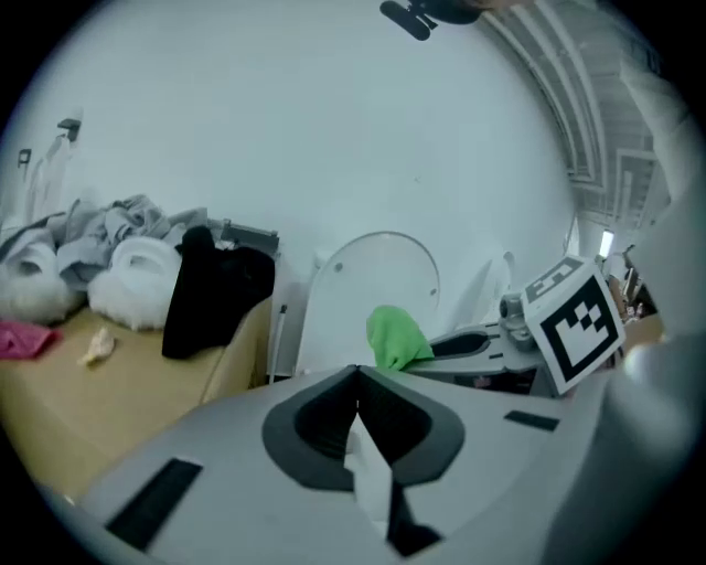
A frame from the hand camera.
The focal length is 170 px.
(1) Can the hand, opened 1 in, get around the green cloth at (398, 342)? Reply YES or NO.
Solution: NO
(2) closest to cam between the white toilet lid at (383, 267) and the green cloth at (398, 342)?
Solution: the green cloth
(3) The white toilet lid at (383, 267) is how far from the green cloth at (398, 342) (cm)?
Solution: 23.1 cm
